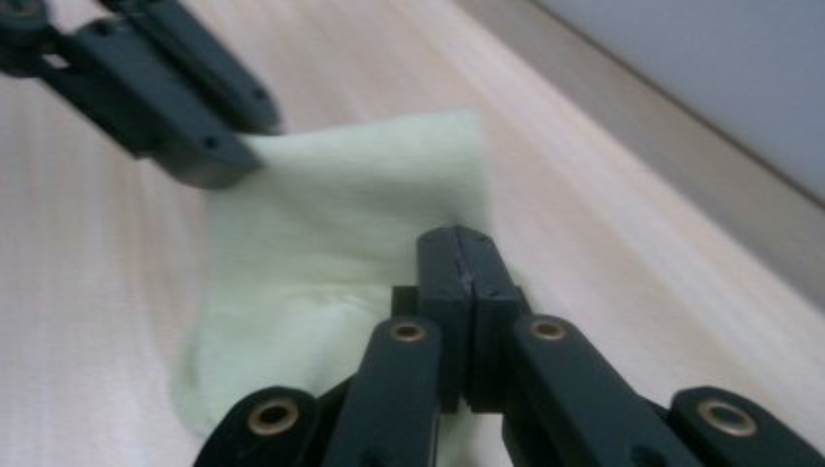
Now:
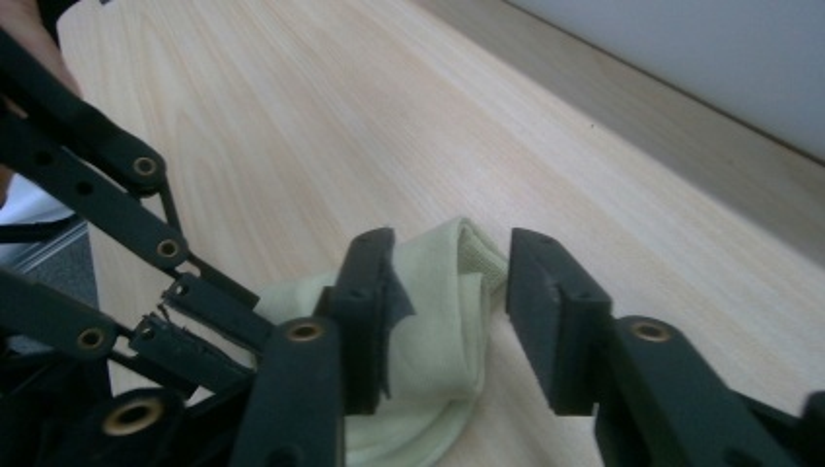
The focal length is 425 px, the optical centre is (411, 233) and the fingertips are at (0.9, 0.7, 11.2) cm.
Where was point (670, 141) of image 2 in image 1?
[730, 204]
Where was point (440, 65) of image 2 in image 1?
[469, 67]
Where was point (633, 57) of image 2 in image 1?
[693, 101]
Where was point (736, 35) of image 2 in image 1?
out of view
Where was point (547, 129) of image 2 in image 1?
[591, 164]
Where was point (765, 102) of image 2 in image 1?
out of view
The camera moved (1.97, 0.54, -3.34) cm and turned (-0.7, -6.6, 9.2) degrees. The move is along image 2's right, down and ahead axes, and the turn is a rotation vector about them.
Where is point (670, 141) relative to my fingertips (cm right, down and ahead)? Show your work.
Same point in image 1: (730, 204)
Lens distortion: small
Corrected for the turn = (730, 204) rotated by (0.7, 6.6, -9.2) degrees = (804, 136)
Shift in x = 804 - 670 = 134 px
Pixels from centre = 804 - 411 = 393 px
Depth = (focal length * move right - pixels from centre * move ahead) / shift = (425 * 1.97 - 393 * (-3.34)) / 134 = (837.25 - (-1312.62)) / 134 = 2149.87 / 134 = 16.0 cm
Right of the camera = (x - centre x) * depth / focal length = (670 - 411) * 16.0 / 425 = 9.8 cm
Down from the camera = (y - centre y) * depth / focal length = (141 - 233) * 16.0 / 425 = -3.5 cm
From the fingertips = (right, down, depth) - fingertips = (9.8, -3.5, 16.0) - (0.9, 0.7, 11.2) = (8.9, -4.2, 4.8) cm
Between the fingers? no
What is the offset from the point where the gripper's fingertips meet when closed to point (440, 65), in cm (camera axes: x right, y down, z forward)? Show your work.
Same point in image 1: (469, 67)
Lens distortion: small
Corrected for the turn = (469, 67) rotated by (0.7, 6.6, -9.2) degrees = (491, 46)
Shift in x = 491 - 440 = 51 px
Pixels from centre = 491 - 411 = 80 px
Depth = (focal length * move right - pixels from centre * move ahead) / shift = (425 * 1.97 - 80 * (-3.34)) / 51 = (837.25 - (-267.2)) / 51 = 1104.45 / 51 = 21.7 cm
Right of the camera = (x - centre x) * depth / focal length = (440 - 411) * 21.7 / 425 = 1.5 cm
Down from the camera = (y - centre y) * depth / focal length = (65 - 233) * 21.7 / 425 = -8.6 cm
From the fingertips = (right, down, depth) - fingertips = (1.5, -8.6, 21.7) - (0.9, 0.7, 11.2) = (0.6, -9.3, 10.5) cm
Between the fingers? no
